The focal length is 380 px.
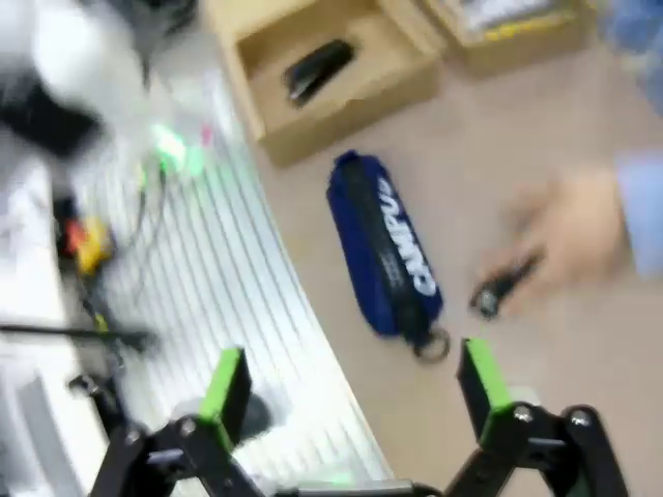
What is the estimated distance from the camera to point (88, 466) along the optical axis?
56.9cm

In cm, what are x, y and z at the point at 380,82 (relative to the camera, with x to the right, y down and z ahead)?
(5.8, -20.6, 41.2)

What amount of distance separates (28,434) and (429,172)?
0.99m

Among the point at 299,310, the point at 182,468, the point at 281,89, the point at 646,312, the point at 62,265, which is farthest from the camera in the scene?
the point at 62,265

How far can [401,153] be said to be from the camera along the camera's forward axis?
0.47 m

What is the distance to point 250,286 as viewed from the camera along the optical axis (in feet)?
2.13

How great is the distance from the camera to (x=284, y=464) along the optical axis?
572 millimetres

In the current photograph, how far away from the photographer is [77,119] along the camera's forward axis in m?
1.51

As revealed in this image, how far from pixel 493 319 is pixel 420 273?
10.7 centimetres

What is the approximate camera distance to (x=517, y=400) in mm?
93

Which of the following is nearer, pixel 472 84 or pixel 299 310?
pixel 472 84

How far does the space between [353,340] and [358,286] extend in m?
0.08

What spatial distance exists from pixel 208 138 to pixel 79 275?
0.44 meters

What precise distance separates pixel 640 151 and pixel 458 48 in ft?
0.97

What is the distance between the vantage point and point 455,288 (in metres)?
0.43

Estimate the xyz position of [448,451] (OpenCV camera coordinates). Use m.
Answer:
(0.139, 0.234, 0.395)

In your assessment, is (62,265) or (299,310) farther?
(62,265)

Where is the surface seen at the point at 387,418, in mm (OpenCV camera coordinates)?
(68, 195, 421)

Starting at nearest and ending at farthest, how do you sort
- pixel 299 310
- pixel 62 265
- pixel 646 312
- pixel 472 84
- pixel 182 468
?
pixel 182 468 → pixel 646 312 → pixel 472 84 → pixel 299 310 → pixel 62 265

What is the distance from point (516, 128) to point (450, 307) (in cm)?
25.0

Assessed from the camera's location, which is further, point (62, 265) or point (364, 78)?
point (62, 265)

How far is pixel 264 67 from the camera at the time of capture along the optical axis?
540 mm

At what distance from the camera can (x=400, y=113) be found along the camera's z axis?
1.572ft
